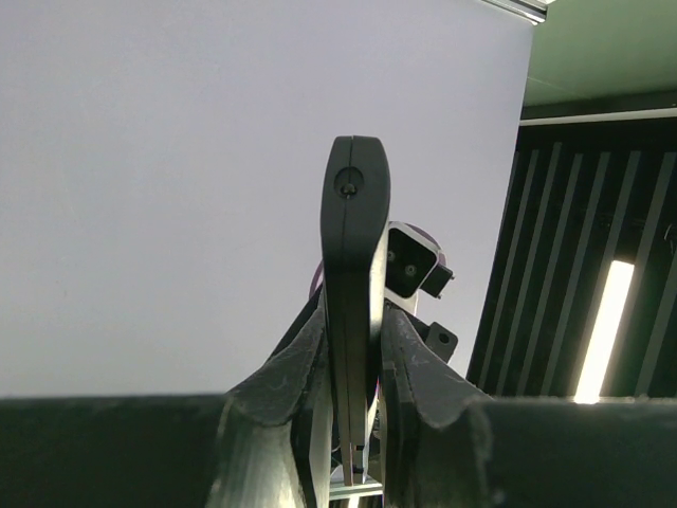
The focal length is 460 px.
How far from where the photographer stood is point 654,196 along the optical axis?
2.004 metres

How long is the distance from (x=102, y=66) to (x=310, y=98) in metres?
0.320

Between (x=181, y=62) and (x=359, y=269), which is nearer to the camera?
(x=359, y=269)

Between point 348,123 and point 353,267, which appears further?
point 348,123

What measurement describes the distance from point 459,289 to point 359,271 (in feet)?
3.045

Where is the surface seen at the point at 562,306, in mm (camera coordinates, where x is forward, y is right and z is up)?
(2363, 1206, -281)

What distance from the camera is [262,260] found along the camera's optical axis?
2.724ft

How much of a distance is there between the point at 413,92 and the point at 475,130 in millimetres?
160

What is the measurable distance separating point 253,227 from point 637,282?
199.8cm

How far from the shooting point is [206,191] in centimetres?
77.7

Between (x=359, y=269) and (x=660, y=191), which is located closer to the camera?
(x=359, y=269)

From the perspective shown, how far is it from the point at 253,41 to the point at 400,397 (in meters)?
0.789

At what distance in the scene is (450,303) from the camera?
0.975 m

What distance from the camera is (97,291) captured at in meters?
0.755

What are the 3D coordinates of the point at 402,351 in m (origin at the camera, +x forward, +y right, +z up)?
(0.099, 0.014, -0.021)

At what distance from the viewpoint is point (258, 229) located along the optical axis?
2.678 ft

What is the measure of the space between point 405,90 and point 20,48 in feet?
1.973

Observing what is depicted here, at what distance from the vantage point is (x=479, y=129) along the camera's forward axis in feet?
3.009

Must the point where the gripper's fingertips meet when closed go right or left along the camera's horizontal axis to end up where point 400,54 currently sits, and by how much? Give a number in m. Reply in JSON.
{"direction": "right", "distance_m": 0.108}

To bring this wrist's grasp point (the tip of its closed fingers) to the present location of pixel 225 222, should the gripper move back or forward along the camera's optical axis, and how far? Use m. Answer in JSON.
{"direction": "forward", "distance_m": 0.648}

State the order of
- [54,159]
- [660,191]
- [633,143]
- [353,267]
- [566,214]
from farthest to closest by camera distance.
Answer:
[566,214]
[633,143]
[660,191]
[54,159]
[353,267]

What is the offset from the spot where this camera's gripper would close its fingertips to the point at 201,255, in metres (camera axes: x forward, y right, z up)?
(0.646, -0.241, 0.018)

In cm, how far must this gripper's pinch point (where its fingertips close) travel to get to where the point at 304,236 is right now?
70.2

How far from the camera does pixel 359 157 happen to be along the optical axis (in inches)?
3.67

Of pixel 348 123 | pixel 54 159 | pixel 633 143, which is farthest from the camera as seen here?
pixel 633 143

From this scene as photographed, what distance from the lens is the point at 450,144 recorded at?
2.961 ft

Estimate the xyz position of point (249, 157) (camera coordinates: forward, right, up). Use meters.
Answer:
(0.788, -0.151, 0.165)
